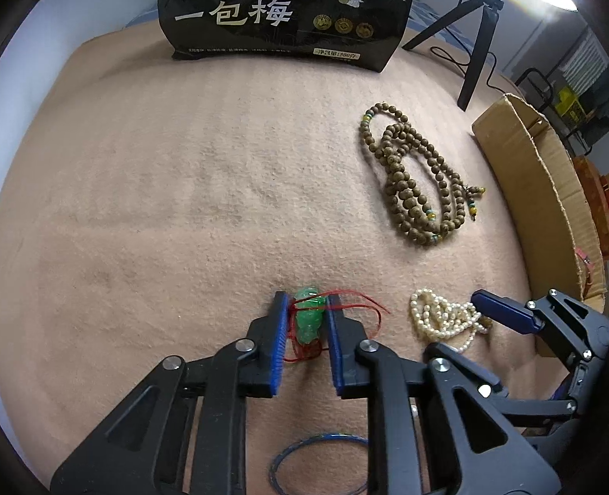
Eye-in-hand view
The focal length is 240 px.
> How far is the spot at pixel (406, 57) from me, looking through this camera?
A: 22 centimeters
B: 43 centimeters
A
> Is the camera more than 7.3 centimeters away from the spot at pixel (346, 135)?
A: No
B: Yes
B
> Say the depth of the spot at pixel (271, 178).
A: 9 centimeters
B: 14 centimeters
B
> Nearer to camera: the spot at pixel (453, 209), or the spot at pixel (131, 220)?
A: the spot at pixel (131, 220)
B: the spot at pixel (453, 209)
A
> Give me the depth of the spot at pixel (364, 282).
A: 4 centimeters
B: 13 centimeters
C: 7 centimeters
B
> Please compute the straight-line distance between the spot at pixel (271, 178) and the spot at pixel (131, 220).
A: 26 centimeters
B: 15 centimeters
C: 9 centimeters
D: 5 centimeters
C
